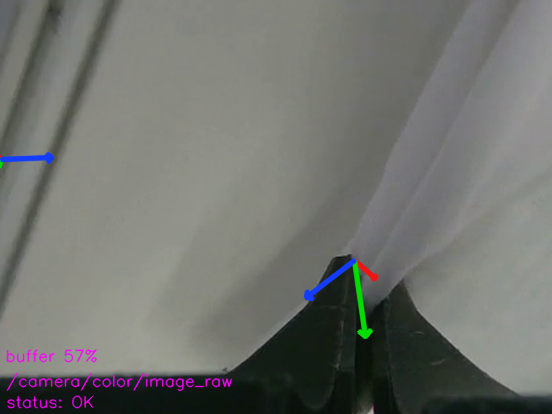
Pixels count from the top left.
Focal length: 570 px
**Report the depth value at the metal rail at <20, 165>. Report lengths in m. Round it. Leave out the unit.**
0.24

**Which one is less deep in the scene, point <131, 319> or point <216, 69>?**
point <216, 69>

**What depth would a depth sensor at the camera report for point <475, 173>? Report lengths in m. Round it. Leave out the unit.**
0.15

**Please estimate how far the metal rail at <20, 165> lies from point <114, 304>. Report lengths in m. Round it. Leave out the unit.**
0.07

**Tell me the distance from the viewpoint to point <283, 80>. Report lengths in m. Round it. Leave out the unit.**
0.19

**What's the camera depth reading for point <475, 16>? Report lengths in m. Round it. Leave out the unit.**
0.14

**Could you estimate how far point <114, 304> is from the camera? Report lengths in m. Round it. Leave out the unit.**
0.23

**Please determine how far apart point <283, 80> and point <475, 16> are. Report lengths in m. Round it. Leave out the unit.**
0.07

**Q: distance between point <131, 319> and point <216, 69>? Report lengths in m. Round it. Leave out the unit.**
0.10

